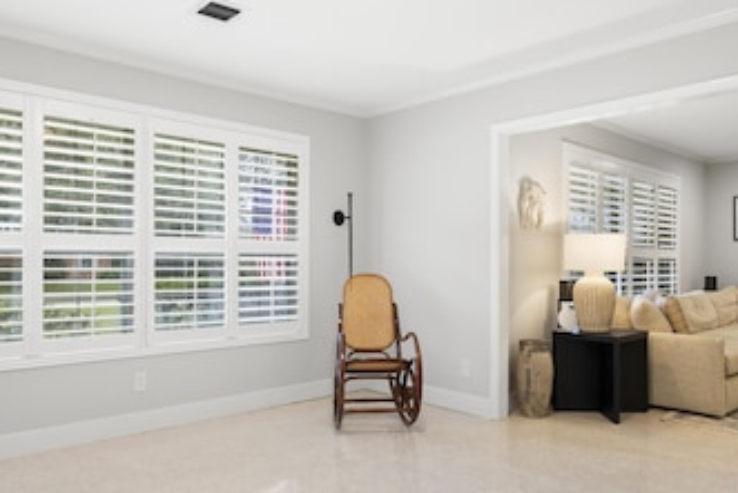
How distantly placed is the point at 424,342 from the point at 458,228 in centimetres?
97

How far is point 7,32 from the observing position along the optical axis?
11.8 feet

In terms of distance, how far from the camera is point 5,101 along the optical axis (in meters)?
3.59

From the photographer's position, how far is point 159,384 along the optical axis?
422cm

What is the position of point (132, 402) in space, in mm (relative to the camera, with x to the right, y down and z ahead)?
(-1553, 1026, 4093)

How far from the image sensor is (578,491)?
10.1 ft

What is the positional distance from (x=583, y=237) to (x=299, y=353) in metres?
2.43

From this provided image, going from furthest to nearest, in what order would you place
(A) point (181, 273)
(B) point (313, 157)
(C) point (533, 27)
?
(B) point (313, 157) > (A) point (181, 273) > (C) point (533, 27)

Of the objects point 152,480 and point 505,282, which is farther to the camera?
point 505,282

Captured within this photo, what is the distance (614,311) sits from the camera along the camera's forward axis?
4.99 metres

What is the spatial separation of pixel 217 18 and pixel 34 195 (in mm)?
1491

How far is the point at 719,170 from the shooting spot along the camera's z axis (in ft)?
27.1

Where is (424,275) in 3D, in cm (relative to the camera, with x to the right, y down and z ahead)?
(45, 24, 506)

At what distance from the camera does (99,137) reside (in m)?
3.99

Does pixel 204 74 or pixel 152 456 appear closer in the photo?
pixel 152 456

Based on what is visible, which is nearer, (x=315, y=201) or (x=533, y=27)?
(x=533, y=27)

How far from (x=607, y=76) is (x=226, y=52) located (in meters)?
2.40

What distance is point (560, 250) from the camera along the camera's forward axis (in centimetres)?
539

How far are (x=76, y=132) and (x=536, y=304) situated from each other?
11.8ft

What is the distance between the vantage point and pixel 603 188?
20.2 ft

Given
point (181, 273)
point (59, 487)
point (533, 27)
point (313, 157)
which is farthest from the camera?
point (313, 157)

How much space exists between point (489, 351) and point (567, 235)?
1243 millimetres

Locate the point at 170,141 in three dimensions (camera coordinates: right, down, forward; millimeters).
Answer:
(-1373, -722, 4341)
